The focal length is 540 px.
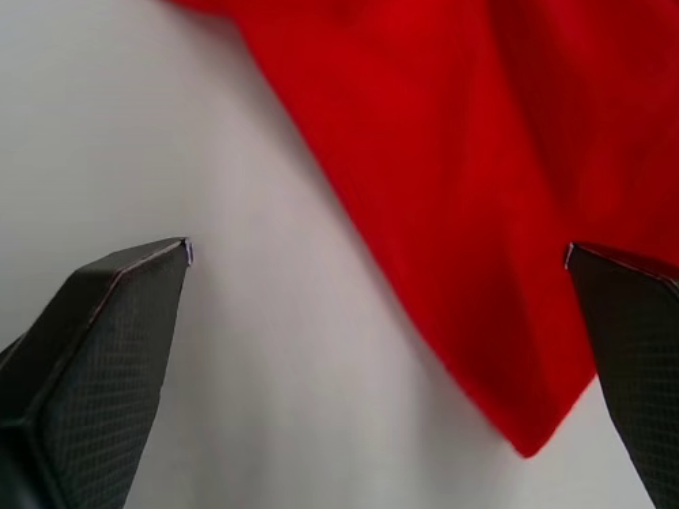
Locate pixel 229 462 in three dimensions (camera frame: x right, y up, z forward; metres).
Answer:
(-0.020, -0.037, 0.098)

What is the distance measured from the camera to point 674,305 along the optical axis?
68 mm

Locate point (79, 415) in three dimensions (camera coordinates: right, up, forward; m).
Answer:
(-0.030, -0.019, 0.063)

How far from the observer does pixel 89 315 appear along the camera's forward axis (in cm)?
6.5

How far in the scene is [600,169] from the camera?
12.3 cm

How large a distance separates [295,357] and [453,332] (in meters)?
0.034

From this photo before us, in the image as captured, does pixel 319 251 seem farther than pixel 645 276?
Yes

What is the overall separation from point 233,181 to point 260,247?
1.4cm

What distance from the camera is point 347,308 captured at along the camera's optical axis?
10.9cm

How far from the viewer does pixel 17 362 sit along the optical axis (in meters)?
0.059

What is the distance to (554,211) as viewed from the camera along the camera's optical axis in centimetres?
12.1

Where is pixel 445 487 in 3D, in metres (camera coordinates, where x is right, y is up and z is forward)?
(0.022, -0.047, 0.110)

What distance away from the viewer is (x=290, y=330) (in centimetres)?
10.5

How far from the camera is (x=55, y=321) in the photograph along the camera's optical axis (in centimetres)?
6.4

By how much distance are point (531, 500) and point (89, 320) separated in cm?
9.6

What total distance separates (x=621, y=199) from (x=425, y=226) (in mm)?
48

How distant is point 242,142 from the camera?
0.356ft

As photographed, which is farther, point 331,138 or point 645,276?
point 331,138

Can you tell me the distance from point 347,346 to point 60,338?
0.057 metres

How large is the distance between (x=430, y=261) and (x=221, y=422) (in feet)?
0.171

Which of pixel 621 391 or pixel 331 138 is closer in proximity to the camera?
pixel 621 391
